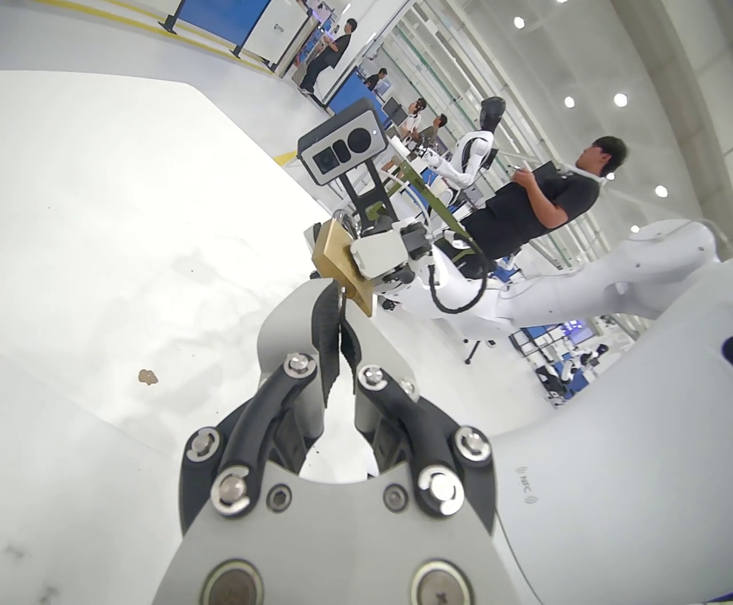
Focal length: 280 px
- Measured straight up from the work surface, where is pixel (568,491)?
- 16.3 cm.
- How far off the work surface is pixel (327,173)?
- 17.8 cm.
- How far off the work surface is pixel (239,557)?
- 17.2 cm.
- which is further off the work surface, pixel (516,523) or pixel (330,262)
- Pixel (330,262).
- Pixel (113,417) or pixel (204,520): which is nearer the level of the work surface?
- Pixel (113,417).
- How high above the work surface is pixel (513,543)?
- 9.3 cm.
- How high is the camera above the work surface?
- 23.5 cm.
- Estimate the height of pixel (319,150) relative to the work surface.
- 18.6 cm.
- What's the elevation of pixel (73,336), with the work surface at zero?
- 0.0 cm.
